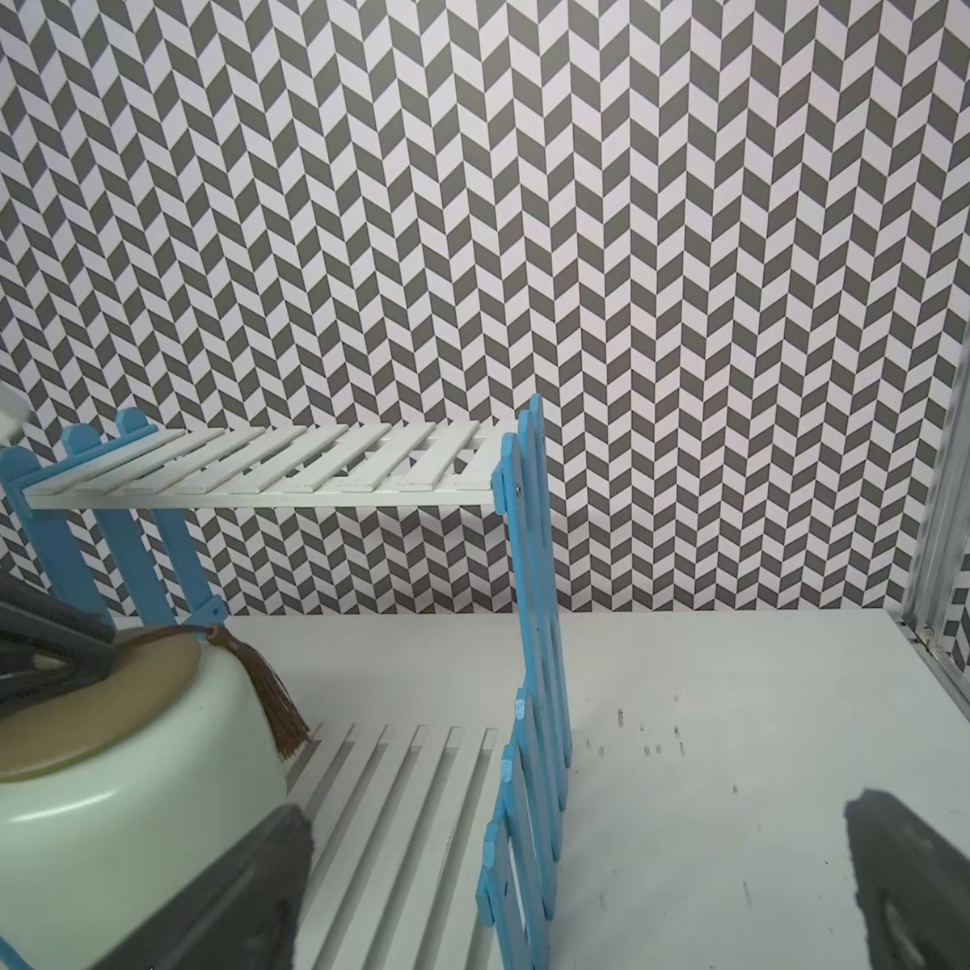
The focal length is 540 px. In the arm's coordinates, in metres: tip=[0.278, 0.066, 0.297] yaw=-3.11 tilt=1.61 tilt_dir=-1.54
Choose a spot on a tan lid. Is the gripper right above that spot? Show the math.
Tan lid: pixel (18, 745)
Going straight down, the gripper lands: below the picture
Error right in the picture ≈ -0.239 m
Error up in the picture ≈ 0.107 m
Picture right, in the arm's axes = (cos(yaw), sin(yaw)) = (cos(-3.11), sin(-3.11)) = (-1.000, -0.032)
Picture up, in the arm's axes = (-sin(yaw), cos(yaw)) = (0.032, -1.000)
Move = error right * picture right + error up * picture up = -0.239 * (-1.000, -0.032) + 0.107 * (0.032, -1.000) = (0.242, -0.099) m
Target = tip + move = (0.278, 0.066) + (0.242, -0.099) = (0.520, -0.033) m
Distance to move = sqrt(0.242^2 + (-0.099)^2) = 0.261 m
Lined up (within 0.02 m)? 0.261 >= 0.02, so no
